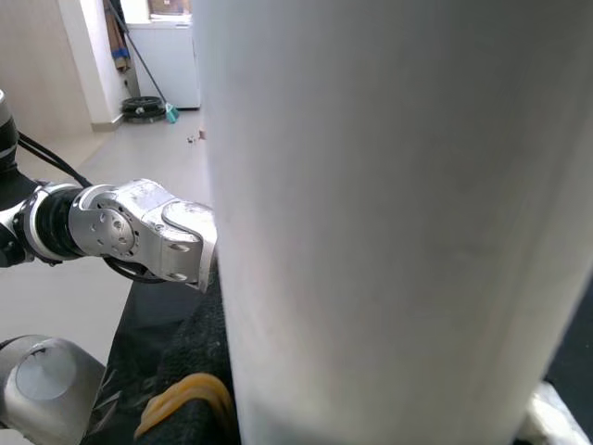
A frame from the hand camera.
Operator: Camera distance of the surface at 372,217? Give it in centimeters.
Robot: 4.7 cm
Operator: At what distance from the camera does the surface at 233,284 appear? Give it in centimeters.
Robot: 6.3 cm
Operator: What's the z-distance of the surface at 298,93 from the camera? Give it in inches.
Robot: 1.7 in
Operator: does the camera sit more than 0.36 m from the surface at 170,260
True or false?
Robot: false
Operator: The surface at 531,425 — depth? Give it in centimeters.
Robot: 6.8 cm
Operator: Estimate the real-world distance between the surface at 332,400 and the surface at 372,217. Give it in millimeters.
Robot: 33 mm
